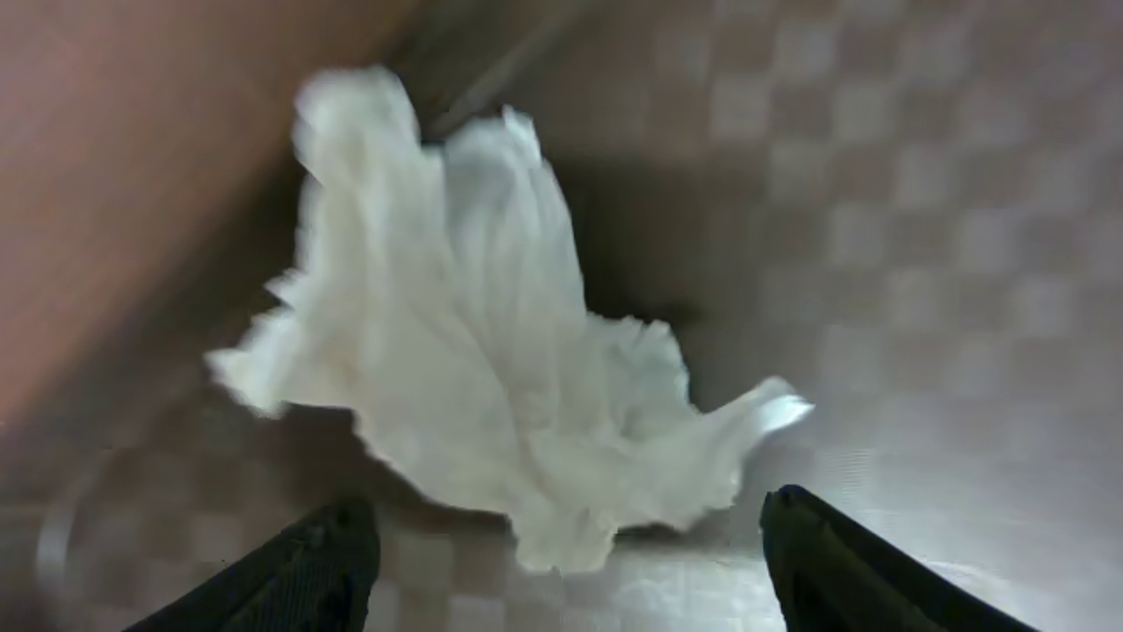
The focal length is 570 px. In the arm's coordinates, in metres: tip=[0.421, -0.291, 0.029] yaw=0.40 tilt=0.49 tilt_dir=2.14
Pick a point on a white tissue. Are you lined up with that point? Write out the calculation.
White tissue: at (513, 394)
Where the gripper would land: (559, 518)
Offset right in the image ~ -0.007 m
Offset up in the image ~ 0.021 m
Image right, in the arm's axes = (cos(yaw), sin(yaw)) = (cos(0.40), sin(0.40)) = (0.921, 0.389)
Image up, in the arm's axes = (-sin(yaw), cos(yaw)) = (-0.389, 0.921)
Move = offset right * image right + offset up * image up = -0.007 * (0.921, 0.389) + 0.021 * (-0.389, 0.921) = (-0.015, 0.017) m
Goal = tip + move = (0.421, -0.291) + (-0.015, 0.017) = (0.406, -0.274) m
Distance to move = sqrt((-0.015)**2 + 0.017**2) = 0.023 m
Lined up (within 0.02 m)? 0.023 >= 0.02, so no
